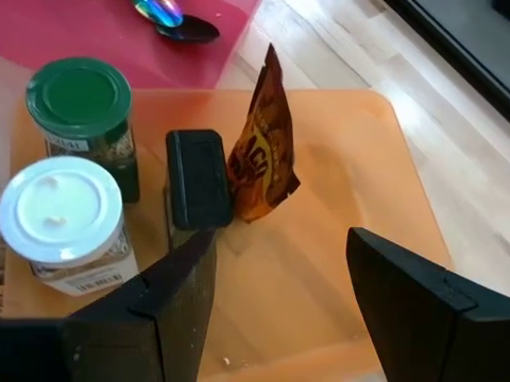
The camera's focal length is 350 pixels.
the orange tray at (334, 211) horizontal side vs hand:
right
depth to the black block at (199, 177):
7 inches
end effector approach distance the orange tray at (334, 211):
7 inches
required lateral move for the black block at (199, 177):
left
